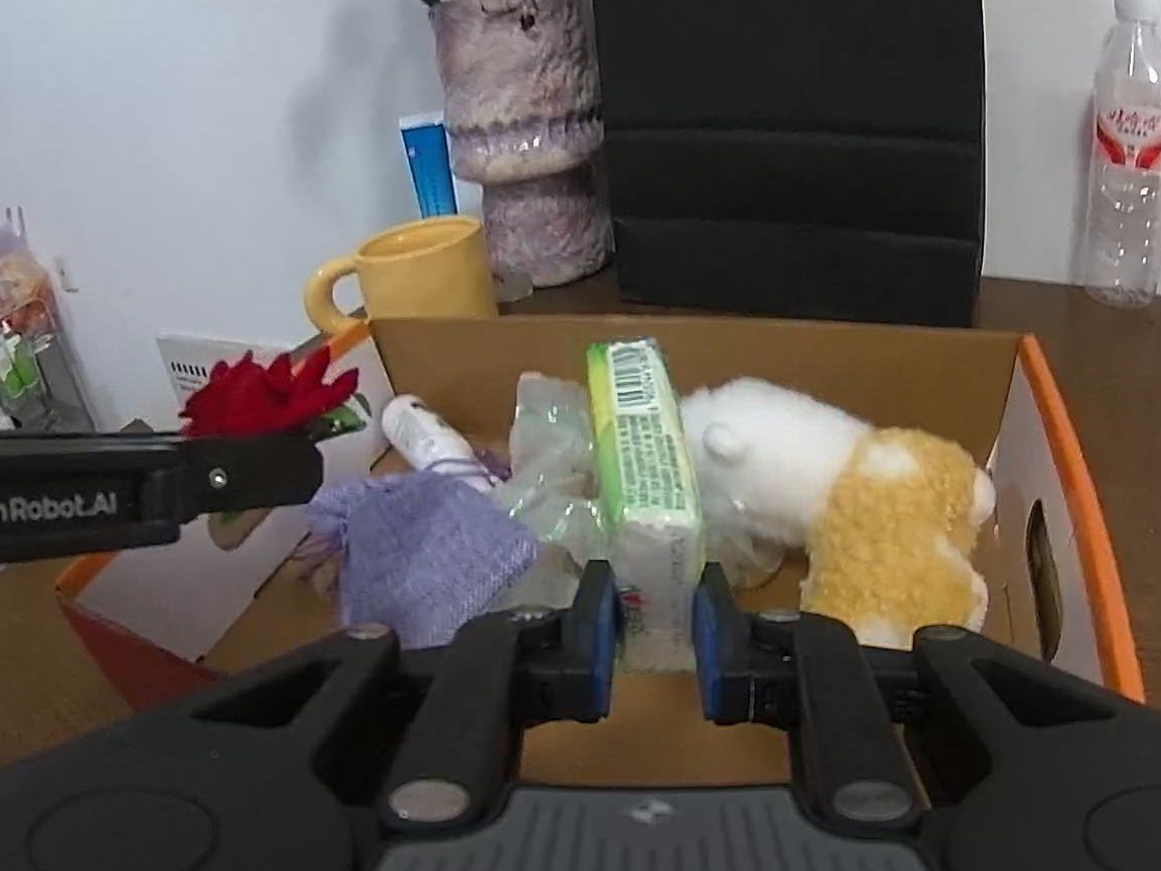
Input: Turned a quarter turn counterclockwise, would the lilac pouch sit above the plush toy in the picture?
Output: no
Input: Pulled directly away from the camera, would the lilac pouch lead the way ahead of the green tissue pack?
Output: yes
Input: Which object has less sideways clearance from the picture's left border, the lilac pouch or the plush toy?
Output: the lilac pouch
Input: Suppose a cable pulls the green tissue pack and the plush toy toward the lens at the same speed. Does the plush toy arrive first?
Output: no
Input: Poking the cardboard box at pixel 1075,482 so it moves toward the image's vertical centre line: left or right side?
Output: right
